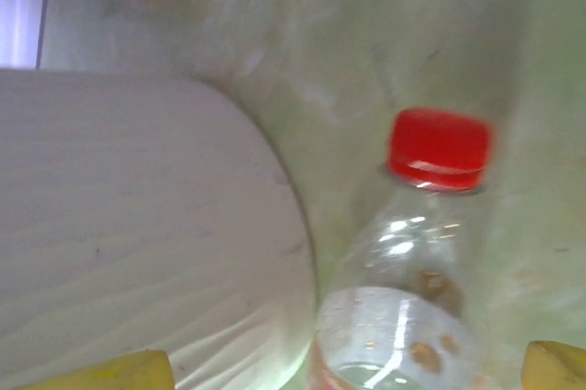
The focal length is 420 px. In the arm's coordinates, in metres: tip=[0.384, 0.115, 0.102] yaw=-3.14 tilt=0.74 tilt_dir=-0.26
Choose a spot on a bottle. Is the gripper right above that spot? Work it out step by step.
Bottle: at (405, 342)
Going straight down, the gripper lands at: (497, 255)
Offset right in the image ≈ -0.013 m
Offset up in the image ≈ -0.021 m
Image right, in the arm's axes = (cos(yaw), sin(yaw)) = (cos(-3.14), sin(-3.14)) = (-1.000, -0.002)
Image up, in the arm's axes = (-sin(yaw), cos(yaw)) = (0.002, -1.000)
Move = offset right × image right + offset up × image up = -0.013 × (-1.000, -0.002) + (-0.021) × (0.002, -1.000) = (0.013, 0.021) m
Target = tip + move = (0.384, 0.115) + (0.013, 0.021) = (0.397, 0.136) m
Length of the move = √(0.013² + 0.021²) = 0.025 m
Lined up (within 0.02 m)? 0.025 ≥ 0.02, so no
